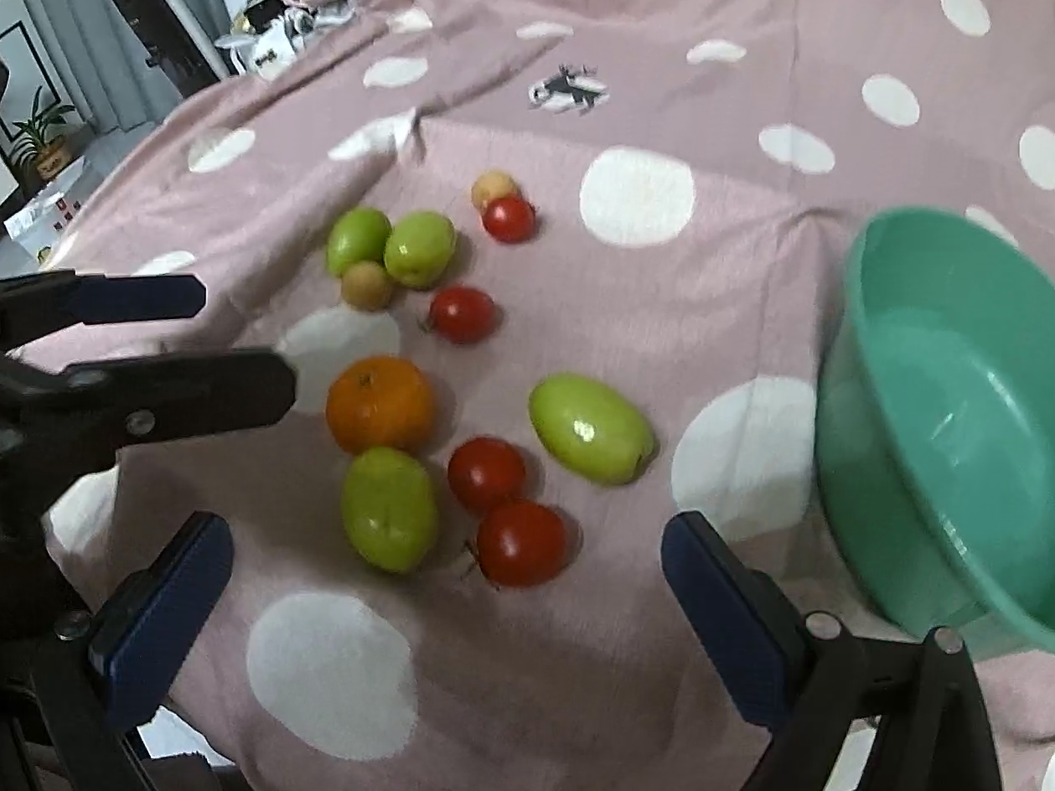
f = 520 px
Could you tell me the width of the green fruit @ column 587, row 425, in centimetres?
About 3.4cm
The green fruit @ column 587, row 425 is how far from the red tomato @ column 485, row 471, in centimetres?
About 4.1cm
